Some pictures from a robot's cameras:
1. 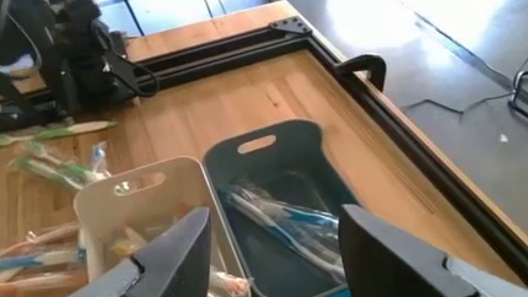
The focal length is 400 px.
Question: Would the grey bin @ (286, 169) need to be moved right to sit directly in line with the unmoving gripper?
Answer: No

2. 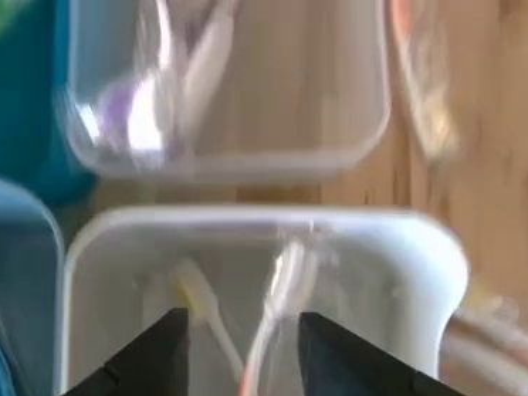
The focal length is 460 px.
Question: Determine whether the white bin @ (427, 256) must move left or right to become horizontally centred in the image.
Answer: Left

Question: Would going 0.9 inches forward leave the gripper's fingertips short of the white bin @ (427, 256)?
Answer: Yes

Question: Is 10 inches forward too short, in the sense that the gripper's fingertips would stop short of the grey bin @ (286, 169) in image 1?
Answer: Yes

